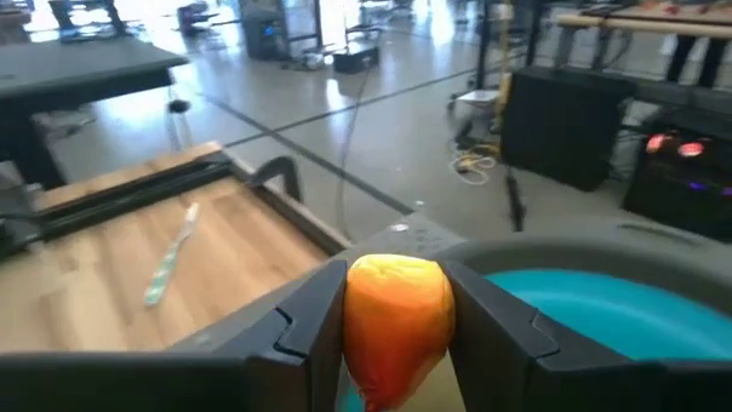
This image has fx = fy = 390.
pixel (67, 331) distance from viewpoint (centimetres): 44.4
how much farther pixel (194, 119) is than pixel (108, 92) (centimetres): 244.4
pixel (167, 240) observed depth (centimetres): 58.1
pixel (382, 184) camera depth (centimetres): 234.2
